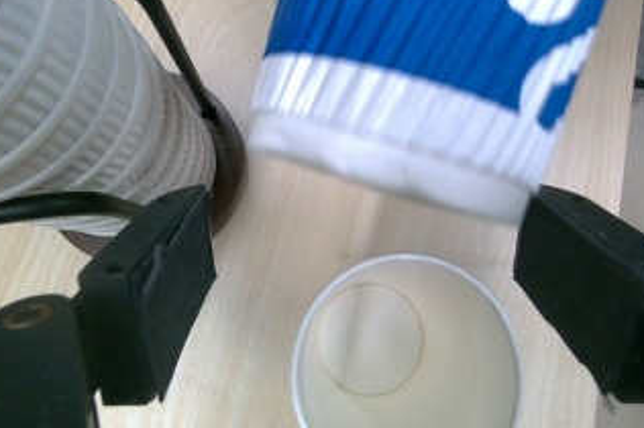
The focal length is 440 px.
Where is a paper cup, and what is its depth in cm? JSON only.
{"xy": [431, 37], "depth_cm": 6.5}
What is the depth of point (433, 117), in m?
0.068
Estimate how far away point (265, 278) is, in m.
0.239
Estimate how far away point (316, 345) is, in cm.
23.4
